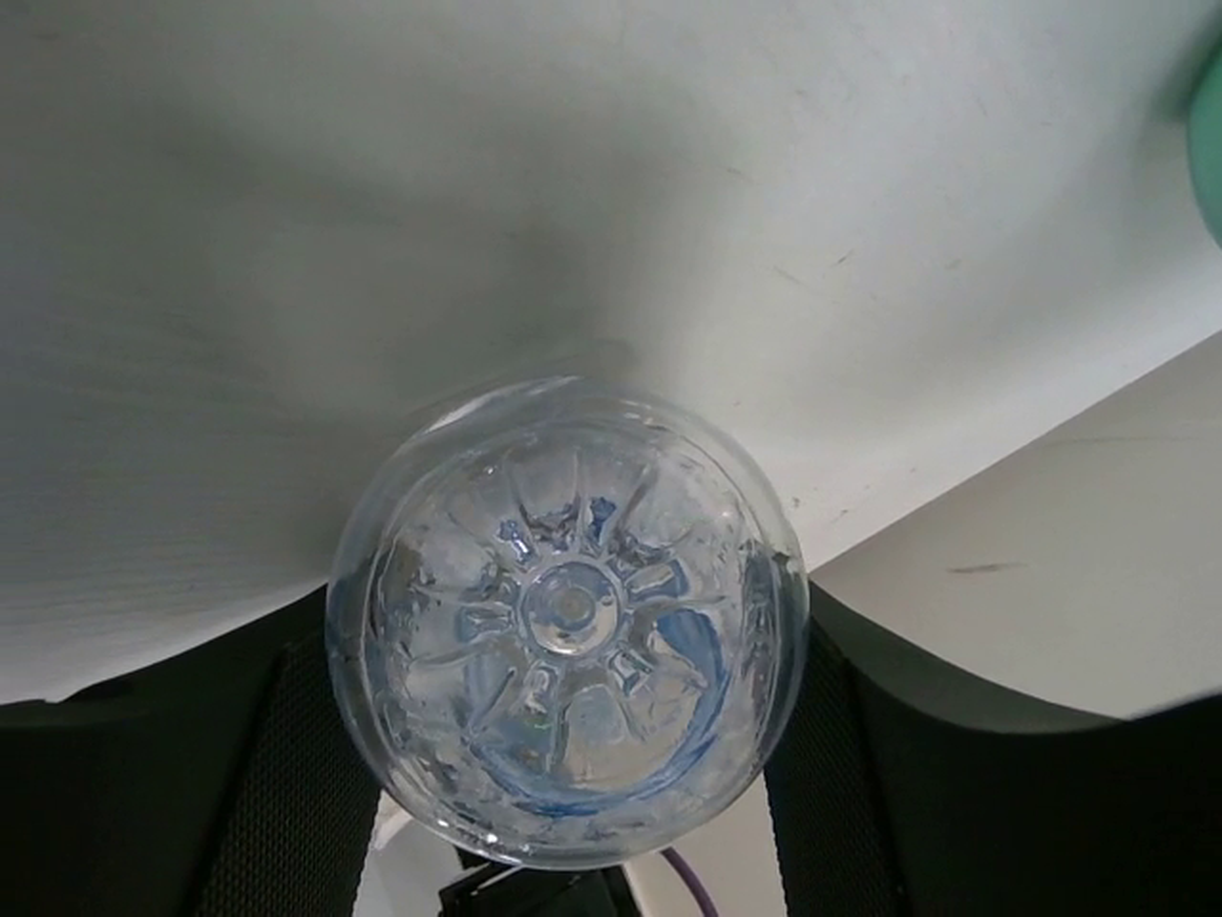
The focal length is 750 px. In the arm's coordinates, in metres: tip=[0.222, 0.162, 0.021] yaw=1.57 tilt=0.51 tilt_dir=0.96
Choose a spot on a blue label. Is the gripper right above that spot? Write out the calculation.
Blue label: at (692, 661)
Spot straight below the gripper: (550, 487)
Gap right in the image ≈ 0.005 m
Gap up in the image ≈ 0.039 m (measured in the arm's xy plane; from this camera angle, the point appears below the landing spot)
Image right, in the arm's axes = (cos(yaw), sin(yaw)) = (cos(1.57), sin(1.57)) = (0.001, 1.000)
Image up, in the arm's axes = (-sin(yaw), cos(yaw)) = (-1.000, 0.001)
Move = gap right × image right + gap up × image up = 0.005 × (0.001, 1.000) + 0.039 × (-1.000, 0.001) = (-0.039, 0.005) m
Target = tip + move = (0.222, 0.162) + (-0.039, 0.005) = (0.183, 0.167) m
Distance to move = √((-0.039)² + 0.005²) = 0.039 m
Lined up (within 0.02 m)? 0.039 ≥ 0.02, so no
